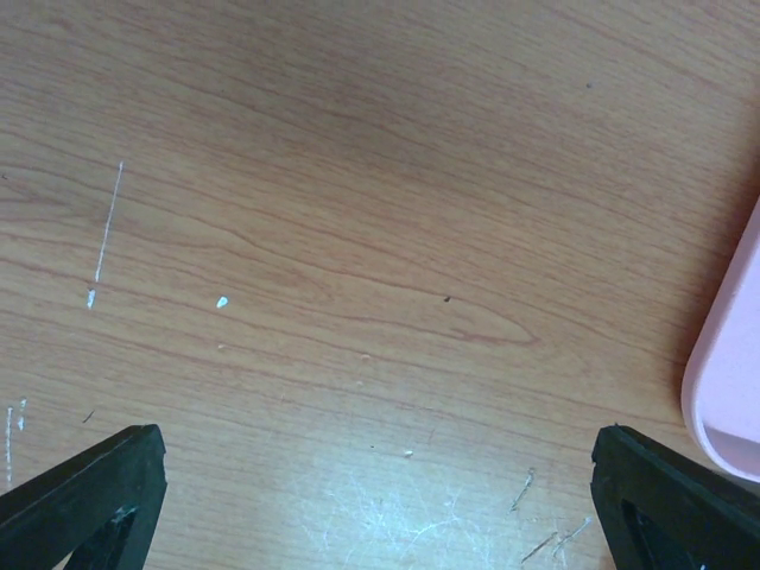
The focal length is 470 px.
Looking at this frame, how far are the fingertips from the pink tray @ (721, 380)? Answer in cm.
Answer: 15.2 cm
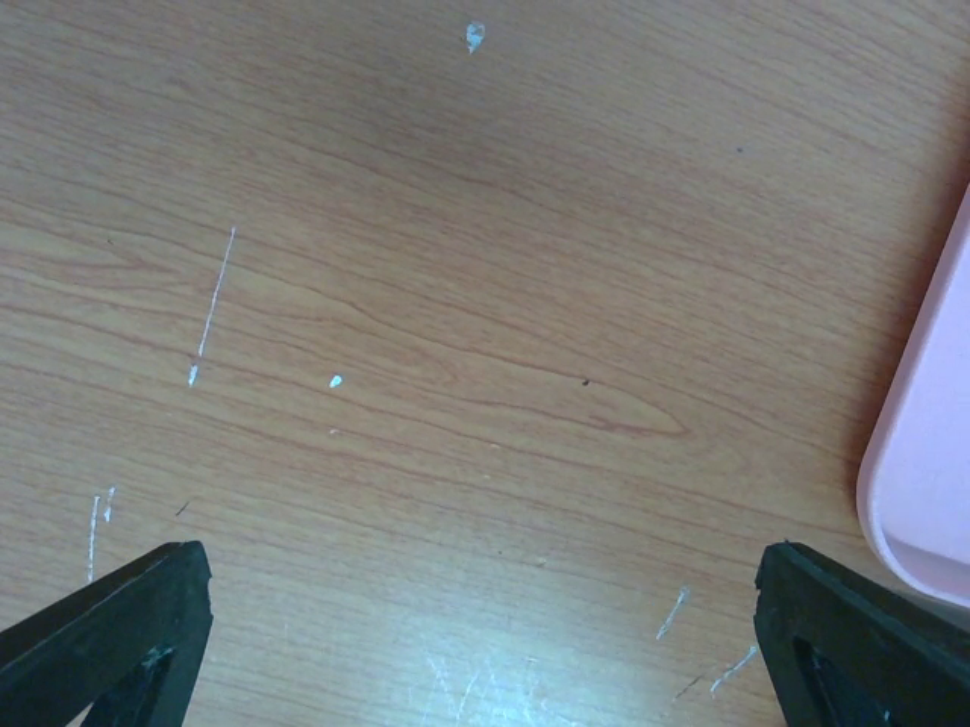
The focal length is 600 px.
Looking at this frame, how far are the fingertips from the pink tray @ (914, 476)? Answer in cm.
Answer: 17.1 cm
